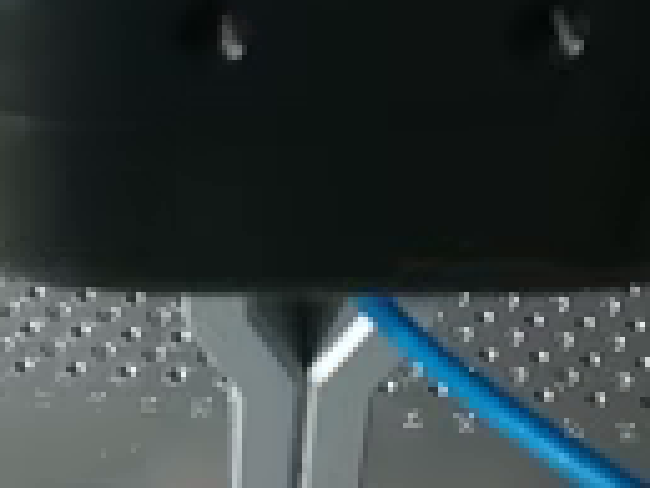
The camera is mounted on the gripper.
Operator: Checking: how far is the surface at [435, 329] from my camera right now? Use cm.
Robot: 61.5
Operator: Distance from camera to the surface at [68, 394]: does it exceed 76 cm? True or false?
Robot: False.
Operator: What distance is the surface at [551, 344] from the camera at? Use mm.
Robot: 611
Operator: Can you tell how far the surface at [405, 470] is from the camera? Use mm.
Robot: 559
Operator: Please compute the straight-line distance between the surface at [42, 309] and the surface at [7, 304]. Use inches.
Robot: 0.6
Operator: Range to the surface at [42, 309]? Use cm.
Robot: 60.2
